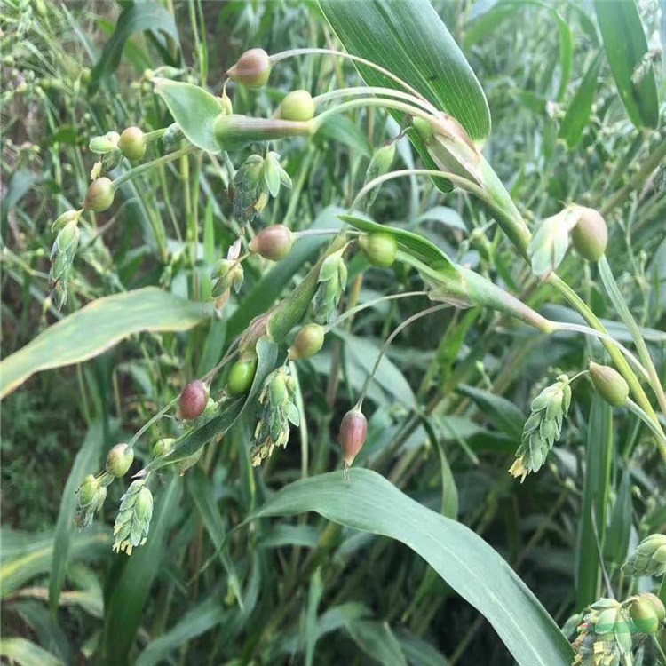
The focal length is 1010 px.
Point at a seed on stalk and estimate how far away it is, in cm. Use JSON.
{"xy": [352, 436], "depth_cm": 19.4}
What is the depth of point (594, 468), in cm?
26.4
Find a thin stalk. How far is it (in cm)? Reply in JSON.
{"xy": [347, 57], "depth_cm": 17.7}
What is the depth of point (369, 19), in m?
0.194
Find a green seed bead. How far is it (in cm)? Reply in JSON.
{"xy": [590, 234], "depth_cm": 16.4}
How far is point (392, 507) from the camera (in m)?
0.216
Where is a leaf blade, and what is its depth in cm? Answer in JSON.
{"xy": [192, 112], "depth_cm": 16.0}
